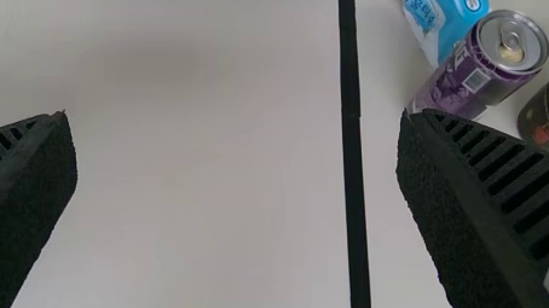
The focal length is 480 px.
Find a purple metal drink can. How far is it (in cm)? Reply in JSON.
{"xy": [502, 52], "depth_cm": 33.8}
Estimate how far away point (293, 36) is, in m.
0.505
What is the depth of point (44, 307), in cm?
38.2
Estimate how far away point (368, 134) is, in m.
0.465
